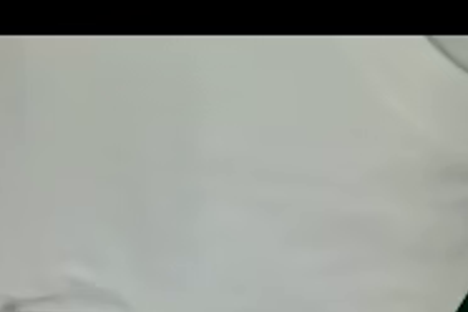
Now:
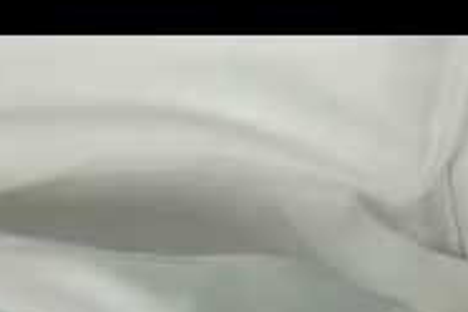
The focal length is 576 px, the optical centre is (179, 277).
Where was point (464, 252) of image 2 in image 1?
out of view
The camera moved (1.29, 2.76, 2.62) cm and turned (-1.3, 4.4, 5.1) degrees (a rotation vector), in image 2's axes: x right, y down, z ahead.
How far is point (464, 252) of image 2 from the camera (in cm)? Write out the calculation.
Match in image 1: out of view, so can't triangulate
Depth by eye ≈ 29.2 cm
